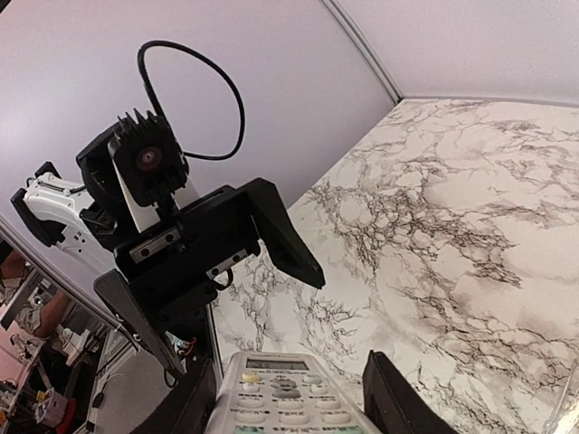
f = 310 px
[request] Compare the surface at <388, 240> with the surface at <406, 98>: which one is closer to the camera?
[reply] The surface at <388, 240>.
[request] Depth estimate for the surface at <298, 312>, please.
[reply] 46.8cm.
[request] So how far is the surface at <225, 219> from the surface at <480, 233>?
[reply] 31.2cm.
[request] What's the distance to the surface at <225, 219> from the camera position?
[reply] 21.0cm.
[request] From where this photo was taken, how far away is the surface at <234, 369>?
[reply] 12.4cm.
